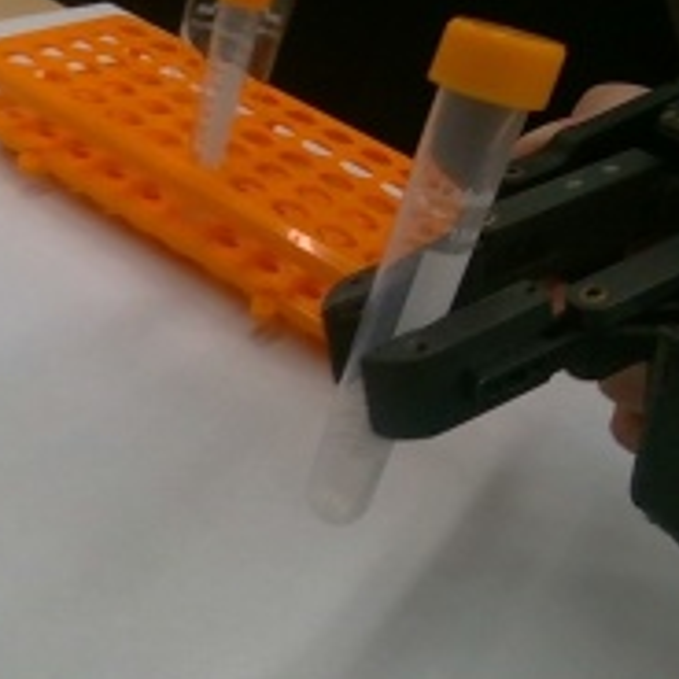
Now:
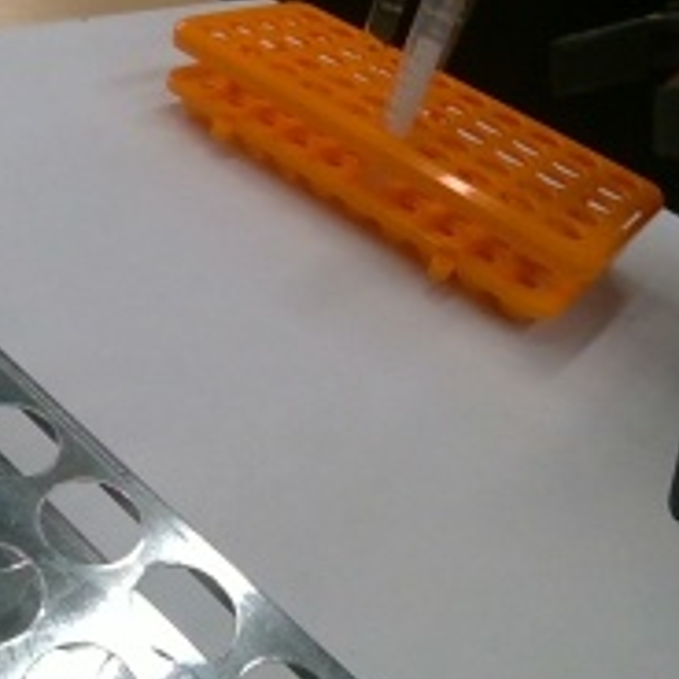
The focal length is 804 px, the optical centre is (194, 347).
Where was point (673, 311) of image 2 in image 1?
hidden
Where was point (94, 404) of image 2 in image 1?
out of view
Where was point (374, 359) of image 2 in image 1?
[182, 423]
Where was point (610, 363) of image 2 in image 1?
hidden
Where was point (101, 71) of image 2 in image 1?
out of view
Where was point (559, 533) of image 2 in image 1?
[371, 611]
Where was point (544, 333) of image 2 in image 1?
hidden
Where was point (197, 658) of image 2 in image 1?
out of view
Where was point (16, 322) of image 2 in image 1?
out of view
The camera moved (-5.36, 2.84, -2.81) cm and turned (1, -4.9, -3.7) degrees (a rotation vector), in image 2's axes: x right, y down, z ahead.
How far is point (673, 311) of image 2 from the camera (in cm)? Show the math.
Same point in image 1: hidden, so can't triangulate
Depth by eye: about 41.1 cm
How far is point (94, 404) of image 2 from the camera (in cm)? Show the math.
Same point in image 1: out of view, so can't triangulate
Depth by eye: about 26.9 cm
